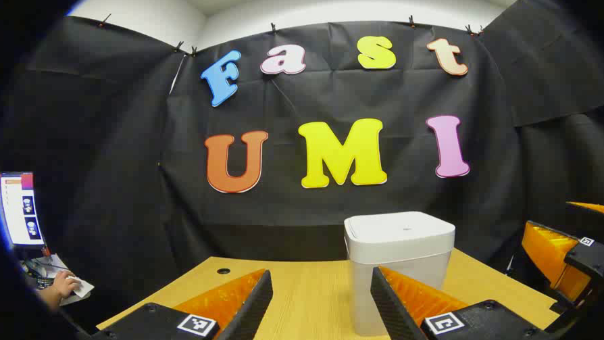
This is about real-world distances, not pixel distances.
dist the spot at <246, 95> to the spot at <284, 23>? Answer: 583 mm
dist the desk at <314, 318> to the white garbage bin at <400, 244>? Answer: 340 mm
dist the spot at <430, 43> to the spot at <170, 259>? Answer: 1760 mm
dist the spot at <388, 169> to the spot at <267, 90>? Answer: 633 mm
Find the depth of the desk at <314, 318>. Answer: 411 mm
I'd like the distance from the camera to the spot at <193, 213>. Answer: 841 mm
